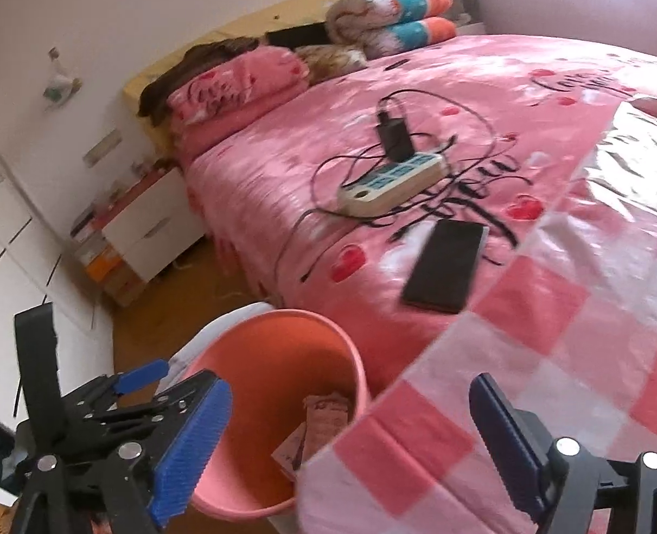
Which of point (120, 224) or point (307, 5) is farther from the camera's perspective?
point (307, 5)

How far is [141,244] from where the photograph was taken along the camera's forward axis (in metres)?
1.52

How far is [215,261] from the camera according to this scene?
1553mm

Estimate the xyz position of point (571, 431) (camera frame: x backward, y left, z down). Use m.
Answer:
(-0.111, -0.112, 0.076)

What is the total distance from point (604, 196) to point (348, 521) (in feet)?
0.93

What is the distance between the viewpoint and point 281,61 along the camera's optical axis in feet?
4.48

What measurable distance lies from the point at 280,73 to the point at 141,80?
850 millimetres

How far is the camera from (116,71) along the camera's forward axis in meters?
1.39

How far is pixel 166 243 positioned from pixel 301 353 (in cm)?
149.5

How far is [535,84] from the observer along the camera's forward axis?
0.63 m

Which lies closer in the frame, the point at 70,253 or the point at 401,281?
the point at 401,281

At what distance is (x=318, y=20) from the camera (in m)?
1.73

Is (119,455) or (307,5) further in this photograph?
(307,5)

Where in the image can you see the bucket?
[330,344]

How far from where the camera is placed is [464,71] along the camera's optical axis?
2.829ft

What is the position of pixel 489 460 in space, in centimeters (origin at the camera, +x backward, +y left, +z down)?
(-12.2, -7.3, 8.9)

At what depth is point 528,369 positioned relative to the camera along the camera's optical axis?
144mm

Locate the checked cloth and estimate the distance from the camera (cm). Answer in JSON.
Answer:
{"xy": [595, 366], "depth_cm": 12.5}

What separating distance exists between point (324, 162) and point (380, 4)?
1.33 m
